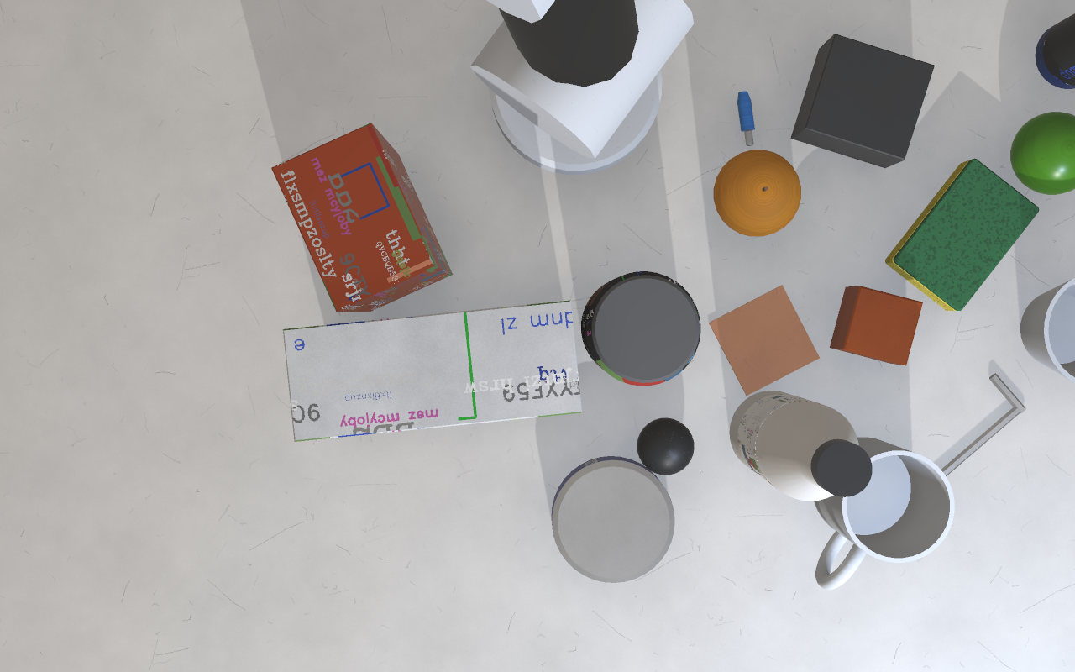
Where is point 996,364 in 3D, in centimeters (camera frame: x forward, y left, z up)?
(96.7, -32.7, -2.0)

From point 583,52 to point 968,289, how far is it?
0.382 metres

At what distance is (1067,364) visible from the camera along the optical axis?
0.958 m

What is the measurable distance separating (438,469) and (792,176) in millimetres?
320

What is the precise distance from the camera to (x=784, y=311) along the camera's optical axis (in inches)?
37.95

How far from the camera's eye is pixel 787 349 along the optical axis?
96.4cm

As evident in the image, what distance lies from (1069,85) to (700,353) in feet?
1.044

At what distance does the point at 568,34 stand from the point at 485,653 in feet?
1.600

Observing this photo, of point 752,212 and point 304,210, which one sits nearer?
point 304,210

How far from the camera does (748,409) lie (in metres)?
0.925

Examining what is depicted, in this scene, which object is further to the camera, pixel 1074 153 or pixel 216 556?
pixel 216 556

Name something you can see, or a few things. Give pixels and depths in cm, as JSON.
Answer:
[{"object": "box", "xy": [361, 221], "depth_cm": 80.6}, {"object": "sponge", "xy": [962, 235], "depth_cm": 93.7}]

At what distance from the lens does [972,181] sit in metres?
0.936

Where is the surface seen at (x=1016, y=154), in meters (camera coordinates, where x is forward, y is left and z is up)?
(0.931, -0.328, 0.124)

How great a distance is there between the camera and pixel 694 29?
964 mm

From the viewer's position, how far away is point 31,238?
96.6 centimetres

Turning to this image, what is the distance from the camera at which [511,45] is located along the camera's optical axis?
2.504ft

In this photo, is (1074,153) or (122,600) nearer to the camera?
(1074,153)
